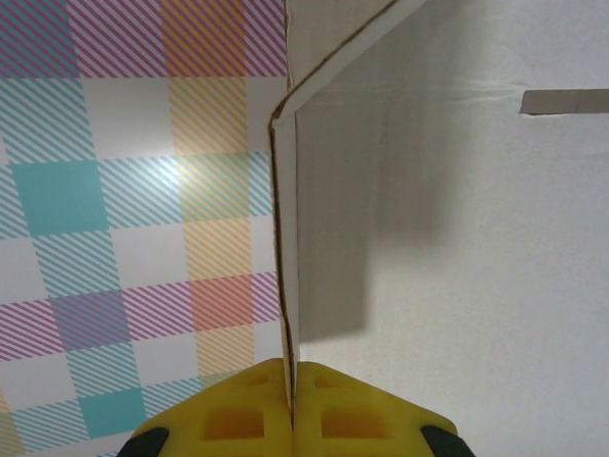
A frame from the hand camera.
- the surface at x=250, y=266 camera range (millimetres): 559
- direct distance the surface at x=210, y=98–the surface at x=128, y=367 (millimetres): 399
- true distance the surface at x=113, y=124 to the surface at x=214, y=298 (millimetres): 263
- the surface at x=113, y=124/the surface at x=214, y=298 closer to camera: surface at x=113, y=124
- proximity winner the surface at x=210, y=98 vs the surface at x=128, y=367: surface at x=210, y=98
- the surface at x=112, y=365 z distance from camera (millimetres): 561
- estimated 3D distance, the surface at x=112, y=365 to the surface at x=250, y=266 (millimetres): 247
